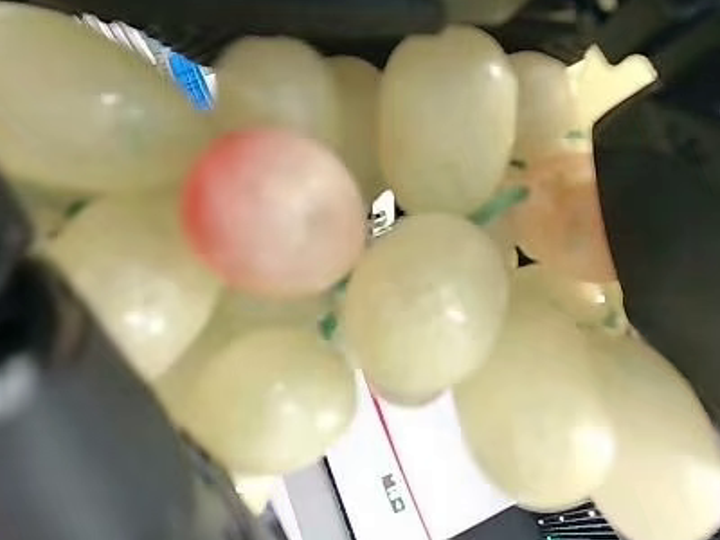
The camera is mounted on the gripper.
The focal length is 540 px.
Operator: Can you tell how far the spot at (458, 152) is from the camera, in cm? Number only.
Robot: 7.1
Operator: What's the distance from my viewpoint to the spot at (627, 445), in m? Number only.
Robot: 0.072
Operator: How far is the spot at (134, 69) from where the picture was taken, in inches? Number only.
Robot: 2.7
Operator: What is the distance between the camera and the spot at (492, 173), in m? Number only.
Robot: 0.074
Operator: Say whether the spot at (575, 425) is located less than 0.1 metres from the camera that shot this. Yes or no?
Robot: Yes.
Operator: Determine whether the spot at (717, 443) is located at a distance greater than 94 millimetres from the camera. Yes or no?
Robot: No.
